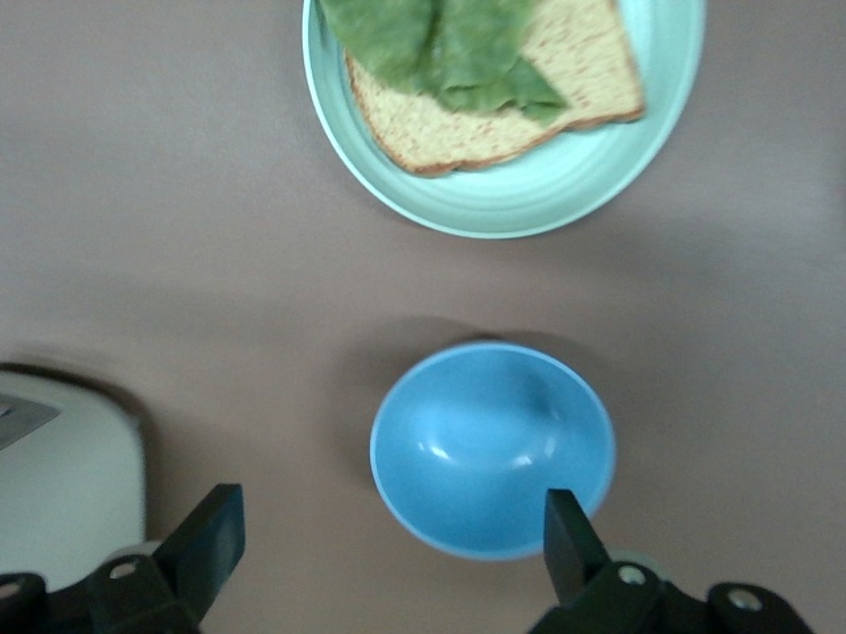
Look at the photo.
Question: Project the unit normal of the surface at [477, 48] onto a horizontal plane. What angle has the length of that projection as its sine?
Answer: About 10 degrees.

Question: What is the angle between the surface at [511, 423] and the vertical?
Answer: About 85 degrees.

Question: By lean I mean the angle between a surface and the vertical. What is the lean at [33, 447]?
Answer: About 2 degrees.

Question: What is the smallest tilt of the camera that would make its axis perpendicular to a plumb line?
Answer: About 75 degrees.

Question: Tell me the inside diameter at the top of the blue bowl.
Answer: About 123 millimetres.

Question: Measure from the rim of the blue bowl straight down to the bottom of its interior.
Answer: About 46 millimetres.

